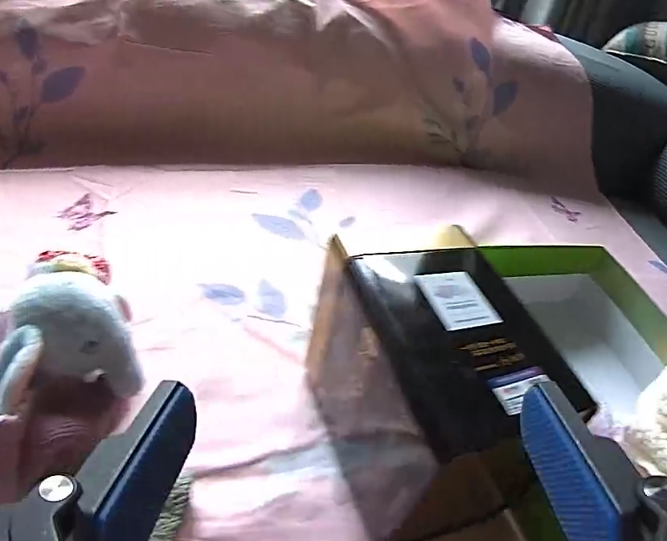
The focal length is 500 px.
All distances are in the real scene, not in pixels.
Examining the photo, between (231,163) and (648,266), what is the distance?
57.4 cm

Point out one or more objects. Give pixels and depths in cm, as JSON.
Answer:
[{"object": "blue plush elephant", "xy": [66, 343], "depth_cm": 22.3}]

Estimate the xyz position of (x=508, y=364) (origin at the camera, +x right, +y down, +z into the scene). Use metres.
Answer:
(0.078, 0.043, 0.210)

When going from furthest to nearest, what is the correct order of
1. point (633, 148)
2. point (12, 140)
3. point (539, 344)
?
point (633, 148), point (12, 140), point (539, 344)

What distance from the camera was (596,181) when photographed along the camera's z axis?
75.4 centimetres

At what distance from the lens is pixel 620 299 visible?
0.40 meters

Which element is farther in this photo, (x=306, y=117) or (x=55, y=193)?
(x=306, y=117)

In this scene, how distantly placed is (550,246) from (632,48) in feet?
2.73

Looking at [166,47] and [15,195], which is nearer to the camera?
[15,195]

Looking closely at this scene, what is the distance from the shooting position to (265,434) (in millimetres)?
298

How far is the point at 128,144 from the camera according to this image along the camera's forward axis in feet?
1.73

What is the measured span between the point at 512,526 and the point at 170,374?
0.24m

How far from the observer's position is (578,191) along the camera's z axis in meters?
0.71

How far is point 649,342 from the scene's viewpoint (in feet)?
1.22

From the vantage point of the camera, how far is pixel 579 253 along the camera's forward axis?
1.371ft

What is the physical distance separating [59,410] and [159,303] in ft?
0.51

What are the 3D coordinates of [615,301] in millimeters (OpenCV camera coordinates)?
(265, 31, 410)

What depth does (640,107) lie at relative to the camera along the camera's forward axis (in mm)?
745
